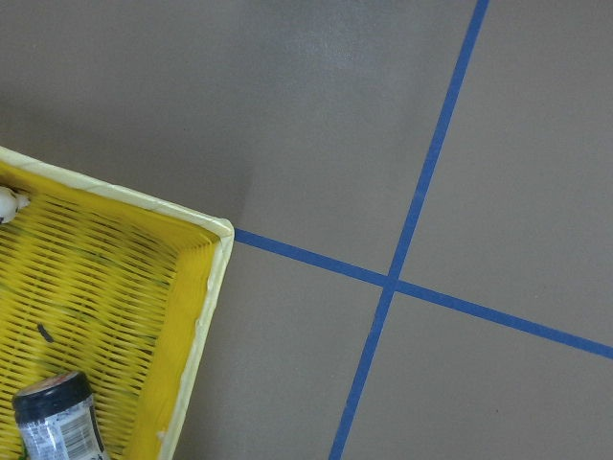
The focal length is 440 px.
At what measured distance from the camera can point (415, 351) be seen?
0.375 m

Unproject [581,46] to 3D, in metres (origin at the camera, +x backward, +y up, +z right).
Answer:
(-0.385, 0.159, 0.241)

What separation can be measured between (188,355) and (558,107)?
36.4 centimetres

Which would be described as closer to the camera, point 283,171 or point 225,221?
point 225,221

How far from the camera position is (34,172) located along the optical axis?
274 mm

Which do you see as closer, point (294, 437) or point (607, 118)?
point (294, 437)

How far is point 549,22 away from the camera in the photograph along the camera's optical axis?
382 mm

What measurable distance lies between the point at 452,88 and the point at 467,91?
0.014m

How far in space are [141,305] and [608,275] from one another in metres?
0.400

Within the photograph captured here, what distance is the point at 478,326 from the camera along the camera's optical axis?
1.248 feet

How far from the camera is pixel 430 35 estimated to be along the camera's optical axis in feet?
1.219

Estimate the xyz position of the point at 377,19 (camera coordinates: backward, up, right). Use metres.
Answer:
(-0.367, 0.173, 0.059)

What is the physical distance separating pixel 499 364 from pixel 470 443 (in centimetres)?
7.2

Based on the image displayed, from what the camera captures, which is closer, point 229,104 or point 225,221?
point 225,221

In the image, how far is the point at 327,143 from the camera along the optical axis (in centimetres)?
36.5

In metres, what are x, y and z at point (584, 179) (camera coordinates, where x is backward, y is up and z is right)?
(-0.388, 0.043, 0.245)

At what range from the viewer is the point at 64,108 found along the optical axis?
34.4 cm

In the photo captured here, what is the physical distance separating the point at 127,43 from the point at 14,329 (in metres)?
0.237

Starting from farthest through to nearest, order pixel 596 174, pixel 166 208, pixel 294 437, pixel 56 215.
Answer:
pixel 596 174 > pixel 294 437 > pixel 56 215 > pixel 166 208

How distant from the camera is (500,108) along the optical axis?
0.379 m

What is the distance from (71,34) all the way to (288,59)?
17.0cm

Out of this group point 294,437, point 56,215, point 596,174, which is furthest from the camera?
point 596,174

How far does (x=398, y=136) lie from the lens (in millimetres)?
371
